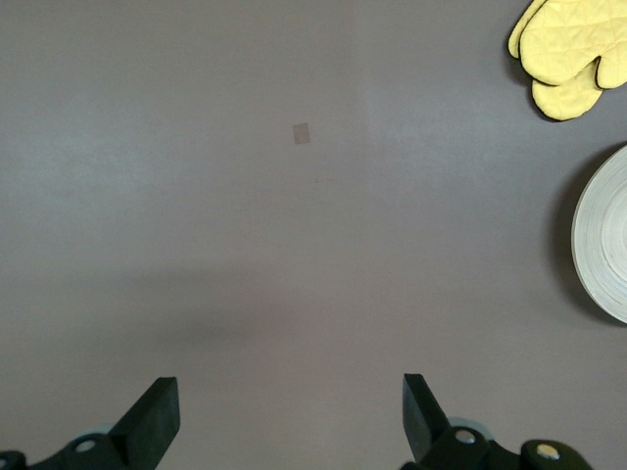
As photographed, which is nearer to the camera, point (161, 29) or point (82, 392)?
point (161, 29)

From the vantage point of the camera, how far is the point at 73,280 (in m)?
0.612

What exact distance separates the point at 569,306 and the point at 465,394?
0.218 meters

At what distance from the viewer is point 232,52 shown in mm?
567

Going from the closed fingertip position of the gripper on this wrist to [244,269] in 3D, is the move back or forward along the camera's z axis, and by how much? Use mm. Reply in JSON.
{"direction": "forward", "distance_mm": 440}

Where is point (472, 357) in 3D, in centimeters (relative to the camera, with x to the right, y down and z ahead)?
(25.5, 19.4, 61.7)

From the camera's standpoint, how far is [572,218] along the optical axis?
58.9cm

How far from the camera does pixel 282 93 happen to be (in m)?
0.573

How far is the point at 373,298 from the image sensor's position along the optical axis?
0.607m

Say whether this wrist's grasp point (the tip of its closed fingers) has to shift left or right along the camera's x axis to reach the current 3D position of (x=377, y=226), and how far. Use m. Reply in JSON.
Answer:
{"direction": "right", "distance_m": 0.106}

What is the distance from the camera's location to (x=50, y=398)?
0.636 metres

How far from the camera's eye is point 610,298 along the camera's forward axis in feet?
1.851

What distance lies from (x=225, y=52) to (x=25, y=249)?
0.448 metres

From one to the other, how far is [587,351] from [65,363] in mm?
862

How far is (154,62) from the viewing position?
57.1 cm

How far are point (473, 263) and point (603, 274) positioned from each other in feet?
0.620

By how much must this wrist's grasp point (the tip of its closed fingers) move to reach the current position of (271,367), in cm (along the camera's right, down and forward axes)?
(-6.3, 14.9, 45.9)

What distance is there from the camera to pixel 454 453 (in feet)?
0.317

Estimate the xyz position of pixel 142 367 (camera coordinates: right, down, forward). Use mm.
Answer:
(-290, 214, 627)

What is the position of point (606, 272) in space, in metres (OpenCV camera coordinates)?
(0.441, 0.051, 0.571)

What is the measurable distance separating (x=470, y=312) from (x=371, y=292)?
163 mm

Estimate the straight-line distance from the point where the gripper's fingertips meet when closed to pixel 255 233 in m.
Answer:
0.447

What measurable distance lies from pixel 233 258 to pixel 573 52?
22.77 inches

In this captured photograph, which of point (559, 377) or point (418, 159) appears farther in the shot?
point (559, 377)

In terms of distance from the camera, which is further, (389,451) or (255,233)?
(389,451)
